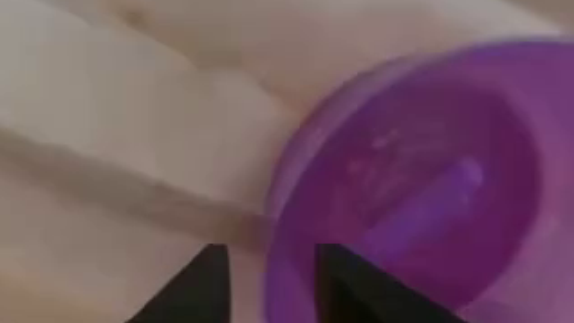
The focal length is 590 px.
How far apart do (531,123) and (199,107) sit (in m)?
0.105

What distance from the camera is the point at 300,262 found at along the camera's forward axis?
19.2 centimetres

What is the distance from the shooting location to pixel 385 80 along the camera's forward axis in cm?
18.3

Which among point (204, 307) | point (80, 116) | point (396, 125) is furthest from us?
point (396, 125)

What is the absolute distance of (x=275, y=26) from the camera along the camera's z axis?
17.2 centimetres

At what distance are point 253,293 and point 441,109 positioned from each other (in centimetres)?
8.6

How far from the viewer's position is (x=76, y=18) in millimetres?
157

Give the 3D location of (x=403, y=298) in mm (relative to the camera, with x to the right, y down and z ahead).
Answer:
(16, 19, 83)

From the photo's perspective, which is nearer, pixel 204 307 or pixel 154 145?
pixel 204 307

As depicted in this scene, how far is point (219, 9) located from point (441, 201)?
96 millimetres

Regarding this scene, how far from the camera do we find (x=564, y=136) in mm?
197

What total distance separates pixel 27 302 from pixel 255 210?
80 mm

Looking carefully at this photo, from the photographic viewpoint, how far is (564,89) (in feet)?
0.622

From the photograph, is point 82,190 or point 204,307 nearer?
point 204,307

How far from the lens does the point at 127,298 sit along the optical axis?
0.189 meters

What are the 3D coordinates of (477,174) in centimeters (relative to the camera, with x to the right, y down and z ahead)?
(6.1, 0.4, 20.0)

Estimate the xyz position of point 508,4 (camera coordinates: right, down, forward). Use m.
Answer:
(0.067, -0.048, 0.188)

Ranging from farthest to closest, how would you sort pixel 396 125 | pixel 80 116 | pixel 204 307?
pixel 396 125
pixel 80 116
pixel 204 307

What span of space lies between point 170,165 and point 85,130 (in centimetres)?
2.8

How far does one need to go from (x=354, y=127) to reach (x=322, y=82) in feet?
0.057

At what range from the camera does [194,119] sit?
0.574 feet

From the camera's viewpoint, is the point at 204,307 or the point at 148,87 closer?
the point at 204,307

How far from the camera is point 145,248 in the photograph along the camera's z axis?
18.5 centimetres
